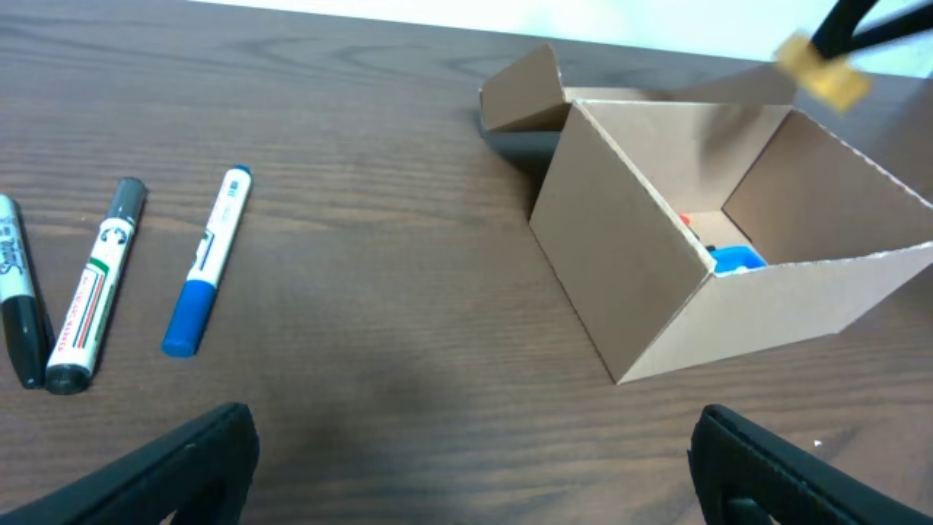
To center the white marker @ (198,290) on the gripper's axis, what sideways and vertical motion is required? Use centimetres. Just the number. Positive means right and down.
(-13.8, 4.7)
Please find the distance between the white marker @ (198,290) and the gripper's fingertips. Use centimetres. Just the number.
20.2
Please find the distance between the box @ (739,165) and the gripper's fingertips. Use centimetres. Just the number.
36.8
